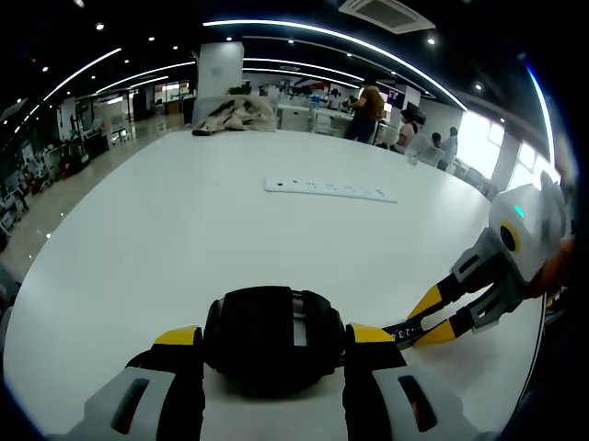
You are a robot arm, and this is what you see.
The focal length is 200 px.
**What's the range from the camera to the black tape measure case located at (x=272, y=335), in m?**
I'd say 0.073 m.

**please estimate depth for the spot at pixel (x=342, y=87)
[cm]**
473.9 cm.

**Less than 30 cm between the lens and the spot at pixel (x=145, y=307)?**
yes

